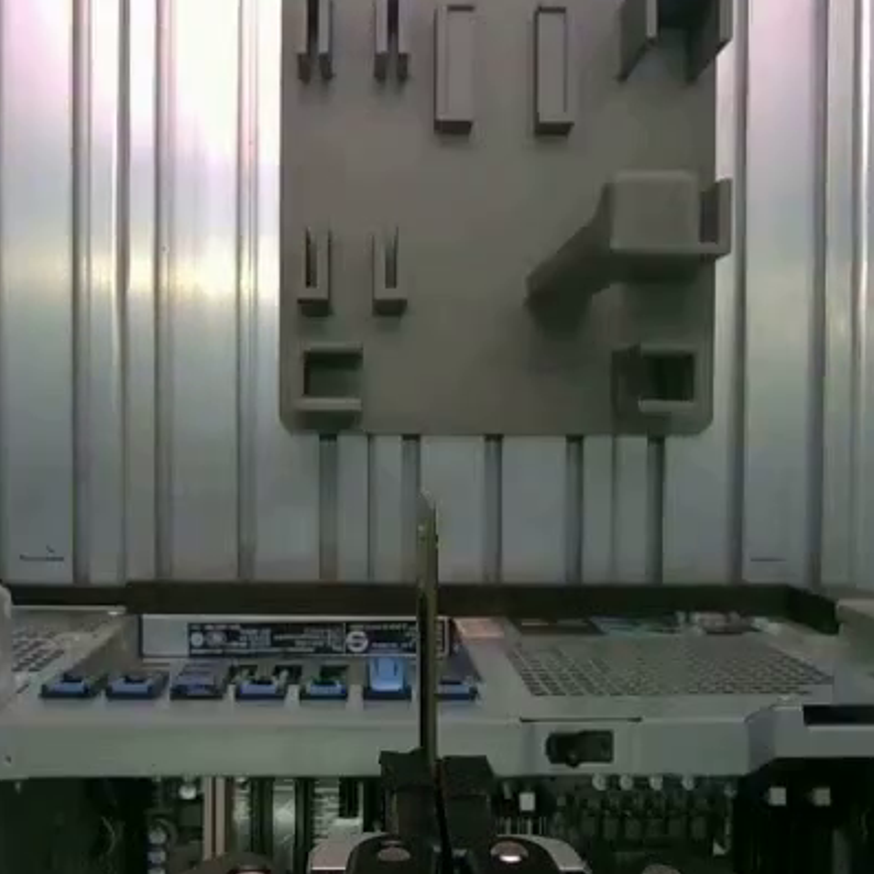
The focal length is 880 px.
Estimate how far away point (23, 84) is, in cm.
41.6
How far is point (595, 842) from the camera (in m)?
0.405
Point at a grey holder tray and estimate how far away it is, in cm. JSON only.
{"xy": [505, 203], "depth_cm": 41.3}
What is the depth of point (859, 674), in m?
0.287
